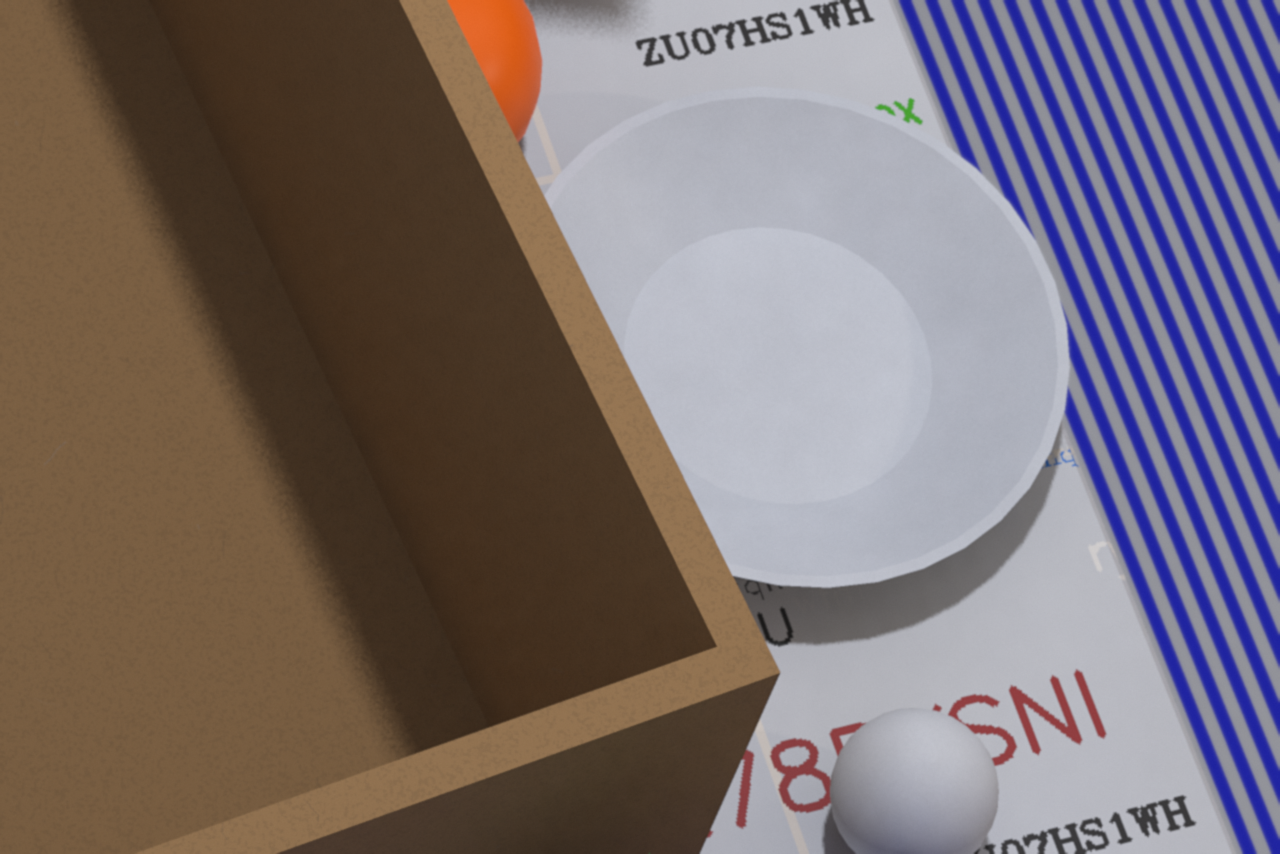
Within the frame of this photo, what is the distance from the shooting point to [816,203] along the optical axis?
1209 millimetres

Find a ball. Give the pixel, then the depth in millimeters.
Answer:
(914, 786), 1103 millimeters

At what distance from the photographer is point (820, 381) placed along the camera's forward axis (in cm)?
118.9

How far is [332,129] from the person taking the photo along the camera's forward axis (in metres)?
1.099

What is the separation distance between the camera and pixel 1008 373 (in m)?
1.187

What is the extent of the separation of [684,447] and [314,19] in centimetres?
15.8

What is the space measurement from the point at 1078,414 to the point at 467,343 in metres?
1.269

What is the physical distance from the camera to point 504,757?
945mm

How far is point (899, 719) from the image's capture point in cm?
111.5

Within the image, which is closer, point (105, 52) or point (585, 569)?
point (585, 569)

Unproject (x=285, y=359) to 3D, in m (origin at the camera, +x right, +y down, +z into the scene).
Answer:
(-0.087, -0.017, 1.169)

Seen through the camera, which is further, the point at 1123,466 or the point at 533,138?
the point at 1123,466

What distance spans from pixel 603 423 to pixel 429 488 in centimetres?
13.7

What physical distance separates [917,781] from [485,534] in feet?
0.381

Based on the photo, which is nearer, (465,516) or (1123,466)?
(465,516)

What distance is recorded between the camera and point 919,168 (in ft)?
3.959

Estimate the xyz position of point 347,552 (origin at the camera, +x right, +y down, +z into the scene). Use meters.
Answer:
(-0.070, 0.030, 1.147)

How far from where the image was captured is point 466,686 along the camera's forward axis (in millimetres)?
1136
